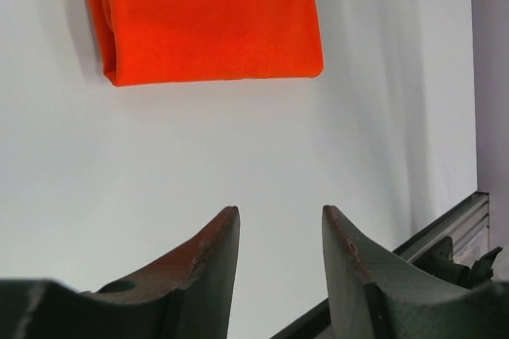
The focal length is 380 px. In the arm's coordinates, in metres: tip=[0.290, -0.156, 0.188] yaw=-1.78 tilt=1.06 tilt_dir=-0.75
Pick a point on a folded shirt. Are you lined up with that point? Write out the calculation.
Folded shirt: pixel (207, 6)
Going straight down, the gripper lands at: (114, 187)
Offset right in the picture ≈ 0.069 m
Offset up in the picture ≈ 0.146 m
Picture right, in the arm's axes = (cos(yaw), sin(yaw)) = (cos(-1.78), sin(-1.78)) = (-0.208, -0.978)
Picture up, in the arm's axes = (-sin(yaw), cos(yaw)) = (0.978, -0.208)
Move = offset right × picture right + offset up × picture up = 0.069 × (-0.208, -0.978) + 0.146 × (0.978, -0.208) = (0.128, -0.098) m
New position = tip + move = (0.290, -0.156) + (0.128, -0.098) = (0.418, -0.254) m
Distance to move = √(0.128² + (-0.098)²) = 0.161 m
Lined up (within 0.02 m)? 0.161 ≥ 0.02, so no
